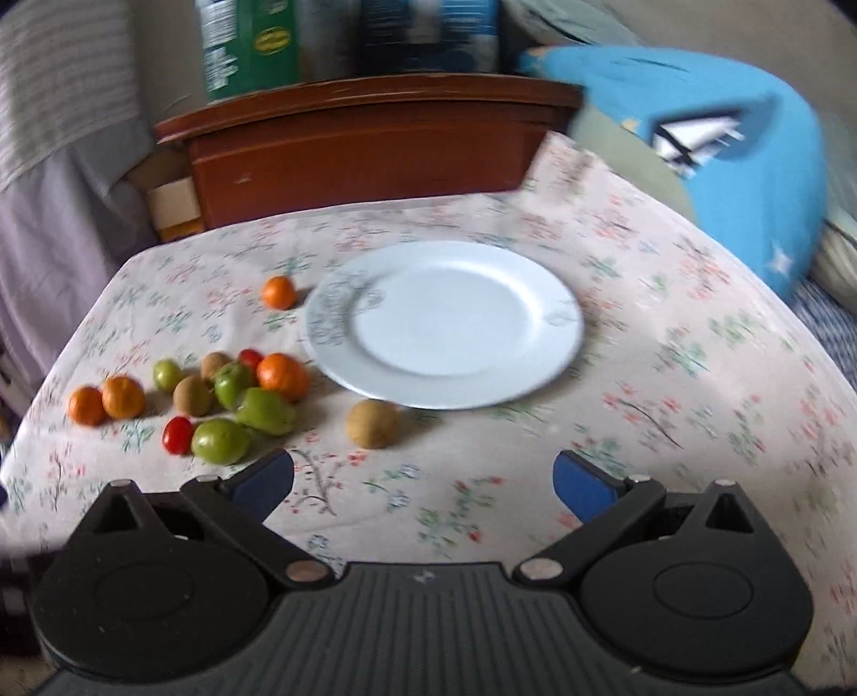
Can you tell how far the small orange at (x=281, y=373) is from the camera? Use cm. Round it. 23 centimeters
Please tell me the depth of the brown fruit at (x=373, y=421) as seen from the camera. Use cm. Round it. 21 centimeters
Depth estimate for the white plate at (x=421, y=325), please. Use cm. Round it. 29 centimeters
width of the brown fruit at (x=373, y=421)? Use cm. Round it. 3 centimeters
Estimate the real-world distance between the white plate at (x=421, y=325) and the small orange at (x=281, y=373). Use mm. 109 millimeters
